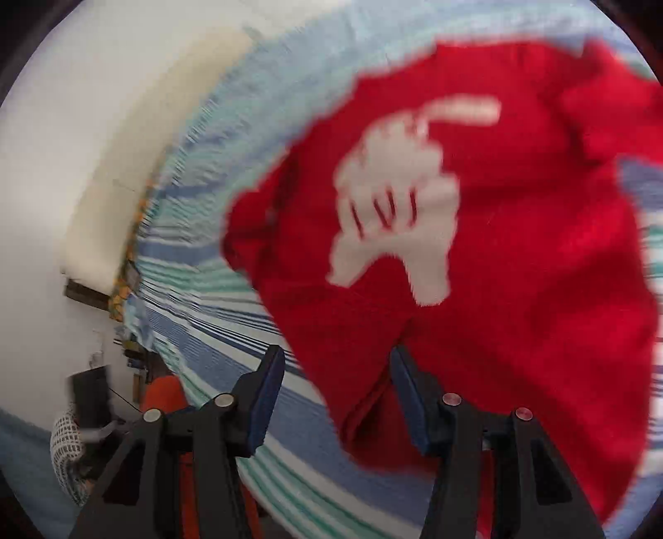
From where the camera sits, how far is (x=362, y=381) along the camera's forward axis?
0.474 feet

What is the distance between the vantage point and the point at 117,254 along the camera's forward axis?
2.313ft

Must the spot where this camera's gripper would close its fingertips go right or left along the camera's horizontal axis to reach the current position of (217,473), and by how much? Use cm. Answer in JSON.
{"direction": "left", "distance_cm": 3.0}

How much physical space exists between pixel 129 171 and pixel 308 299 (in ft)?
3.392

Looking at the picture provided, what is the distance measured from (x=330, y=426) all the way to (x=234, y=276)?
249 mm

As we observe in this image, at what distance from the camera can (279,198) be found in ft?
0.971

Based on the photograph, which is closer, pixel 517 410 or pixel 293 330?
pixel 517 410

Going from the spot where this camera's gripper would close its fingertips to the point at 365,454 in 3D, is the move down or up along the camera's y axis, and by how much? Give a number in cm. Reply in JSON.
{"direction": "down", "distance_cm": 6.9}

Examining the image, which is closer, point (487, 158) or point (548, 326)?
point (548, 326)

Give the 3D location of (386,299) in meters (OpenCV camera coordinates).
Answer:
(0.034, 0.011, 0.163)

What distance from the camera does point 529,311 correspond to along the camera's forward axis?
0.328 ft

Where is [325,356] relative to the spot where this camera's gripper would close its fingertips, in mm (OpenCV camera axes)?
(-7, 14, 40)

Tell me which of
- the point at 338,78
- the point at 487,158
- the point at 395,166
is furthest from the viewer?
the point at 338,78

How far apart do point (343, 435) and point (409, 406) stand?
0.073 meters

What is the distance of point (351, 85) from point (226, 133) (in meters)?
0.576

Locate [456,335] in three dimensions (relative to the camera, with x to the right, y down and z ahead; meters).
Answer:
(0.066, 0.028, 0.124)

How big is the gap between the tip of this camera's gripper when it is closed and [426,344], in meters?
0.052

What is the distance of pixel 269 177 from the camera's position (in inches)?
11.77

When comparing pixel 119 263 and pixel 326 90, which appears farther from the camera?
pixel 119 263

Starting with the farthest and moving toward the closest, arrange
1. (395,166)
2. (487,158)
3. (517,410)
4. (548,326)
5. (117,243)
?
(117,243) → (395,166) → (487,158) → (548,326) → (517,410)

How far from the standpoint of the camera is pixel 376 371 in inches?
5.61

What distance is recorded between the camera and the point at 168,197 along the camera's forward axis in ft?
2.204

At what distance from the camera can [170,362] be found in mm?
474

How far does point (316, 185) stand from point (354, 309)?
15.3 cm

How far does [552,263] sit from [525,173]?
0.061 metres

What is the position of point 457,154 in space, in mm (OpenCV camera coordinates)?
(89, -92, 151)

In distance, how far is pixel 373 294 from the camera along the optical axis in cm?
17.1
